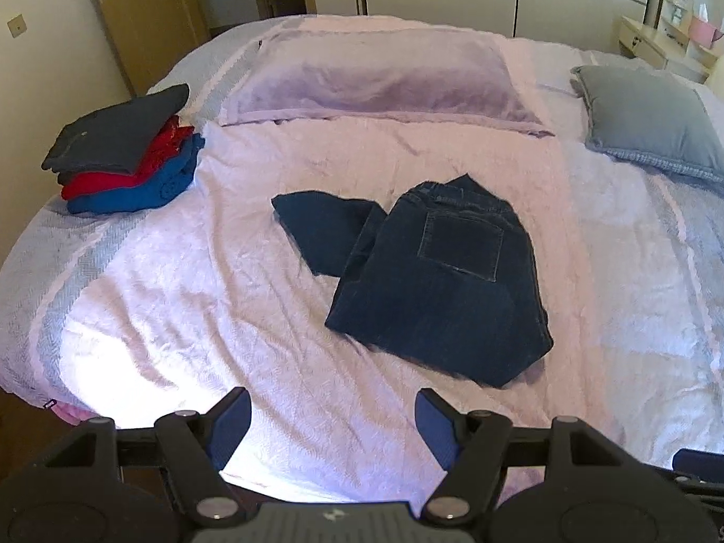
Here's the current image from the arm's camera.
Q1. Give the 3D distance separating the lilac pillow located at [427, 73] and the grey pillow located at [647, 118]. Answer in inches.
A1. I'd say 21.8 inches.

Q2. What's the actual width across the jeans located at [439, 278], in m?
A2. The jeans located at [439, 278]: about 0.279 meters.

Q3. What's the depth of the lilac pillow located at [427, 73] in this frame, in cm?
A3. About 77.9 centimeters.

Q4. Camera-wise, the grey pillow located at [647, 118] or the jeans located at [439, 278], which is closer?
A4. The nearer one is the jeans.

